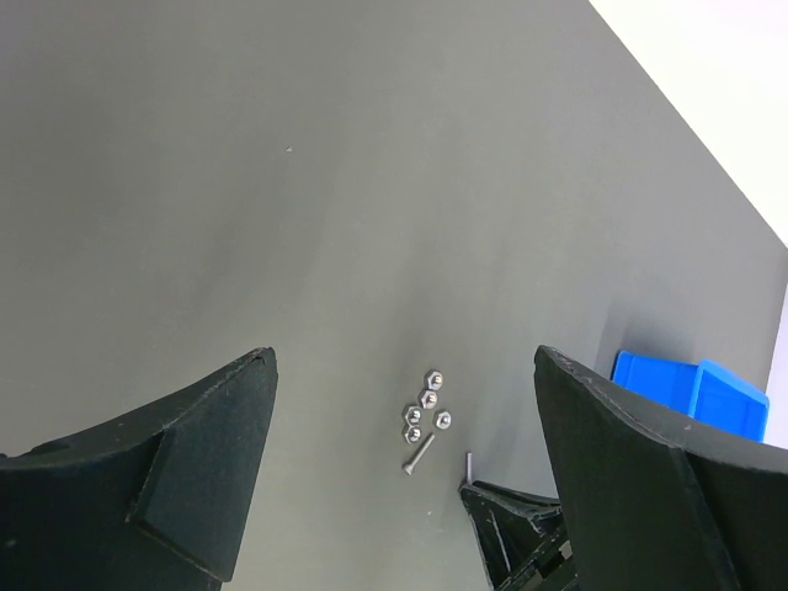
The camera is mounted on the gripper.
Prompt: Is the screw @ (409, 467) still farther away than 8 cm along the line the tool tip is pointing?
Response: no

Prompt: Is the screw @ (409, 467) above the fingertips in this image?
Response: no

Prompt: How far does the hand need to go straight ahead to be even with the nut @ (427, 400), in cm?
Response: 9.3 cm

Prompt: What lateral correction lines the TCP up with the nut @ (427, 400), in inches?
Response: right: 0.7 in

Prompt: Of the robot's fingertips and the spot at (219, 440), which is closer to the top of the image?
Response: the robot's fingertips

